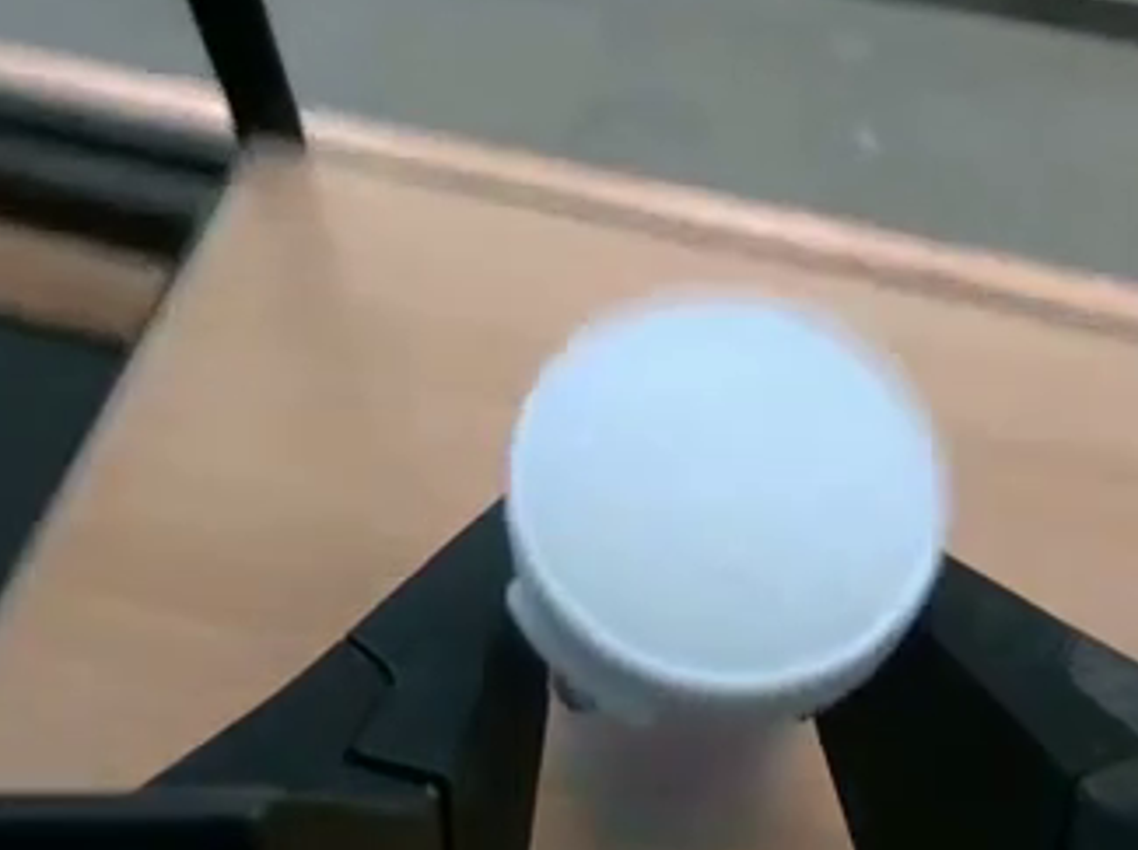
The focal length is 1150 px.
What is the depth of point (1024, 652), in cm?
7.2
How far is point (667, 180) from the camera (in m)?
1.303
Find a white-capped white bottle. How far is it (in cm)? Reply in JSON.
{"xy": [726, 498], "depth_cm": 7.5}
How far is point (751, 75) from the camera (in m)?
1.389
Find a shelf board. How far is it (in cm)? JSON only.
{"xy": [281, 438], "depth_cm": 14.1}
